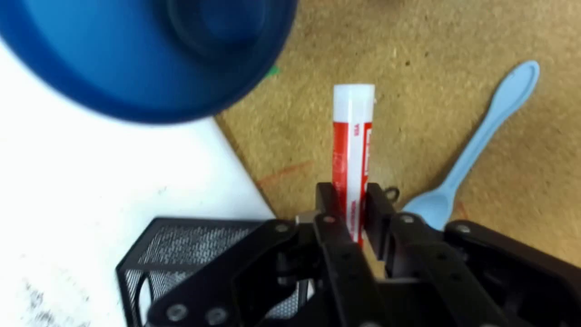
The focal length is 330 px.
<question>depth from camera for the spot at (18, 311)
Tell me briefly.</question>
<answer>It's 27.5 centimeters away.</answer>
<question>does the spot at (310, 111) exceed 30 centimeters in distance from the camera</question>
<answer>nope</answer>
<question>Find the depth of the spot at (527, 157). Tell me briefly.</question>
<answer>Roughly 22.8 centimeters from the viewpoint.</answer>
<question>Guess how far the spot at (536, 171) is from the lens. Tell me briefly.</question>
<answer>The depth is 23.2 centimeters.</answer>
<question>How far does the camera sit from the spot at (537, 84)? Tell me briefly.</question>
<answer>Somewhere near 21.0 centimeters.</answer>
